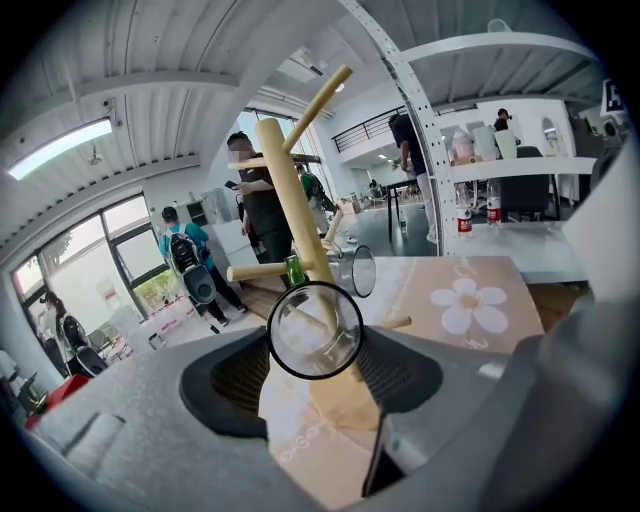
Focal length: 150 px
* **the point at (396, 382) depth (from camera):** 0.05 m.
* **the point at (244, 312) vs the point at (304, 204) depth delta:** 1.76 m.
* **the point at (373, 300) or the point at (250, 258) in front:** The point at (373, 300).
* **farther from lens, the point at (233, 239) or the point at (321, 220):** The point at (321, 220).
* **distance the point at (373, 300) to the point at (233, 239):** 2.76 m.
